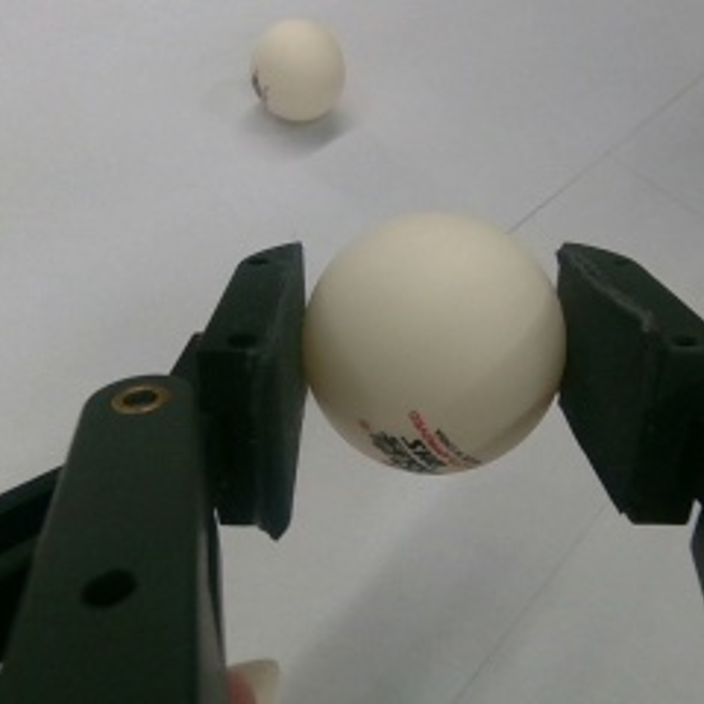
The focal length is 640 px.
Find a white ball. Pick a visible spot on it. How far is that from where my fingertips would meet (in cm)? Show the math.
Where the fingertips would meet: at (417, 324), depth ~ 10.8 cm
White ball: at (435, 344), depth ~ 9.6 cm
Ahead = object depth - fingertip depth = 9.6 - 10.8 = -1.2 cm
Right of the fingertips ~ 0.2 cm
Down from the fingertips ~ 0.4 cm
Straight-line distance = sqrt(ahead**2 + right**2 + down**2) = sqrt((-1.2)**2 + 0.2**2 + 0.4**2) = 1.3 cm
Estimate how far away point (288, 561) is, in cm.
17.8
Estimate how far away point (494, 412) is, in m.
0.10
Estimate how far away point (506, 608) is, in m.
0.18
